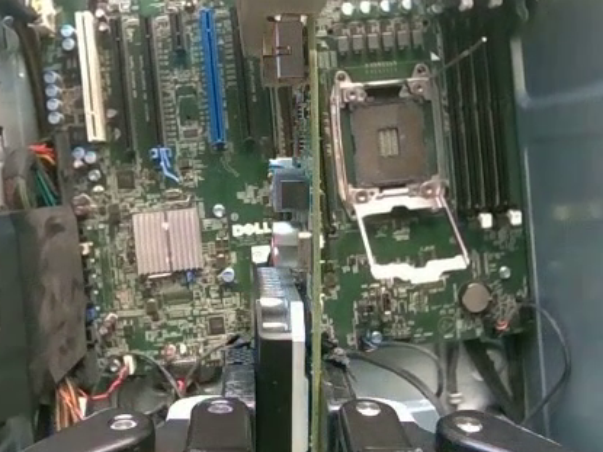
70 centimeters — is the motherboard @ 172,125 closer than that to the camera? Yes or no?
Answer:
Yes.
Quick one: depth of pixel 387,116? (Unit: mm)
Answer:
Roughly 396 millimeters.
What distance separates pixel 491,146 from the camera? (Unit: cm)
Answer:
Around 40.5 centimeters.
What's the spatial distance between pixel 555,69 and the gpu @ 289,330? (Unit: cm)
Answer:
30.4 centimeters or so.
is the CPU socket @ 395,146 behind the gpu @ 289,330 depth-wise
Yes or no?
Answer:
Yes.
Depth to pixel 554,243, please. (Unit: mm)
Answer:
About 381 millimeters.
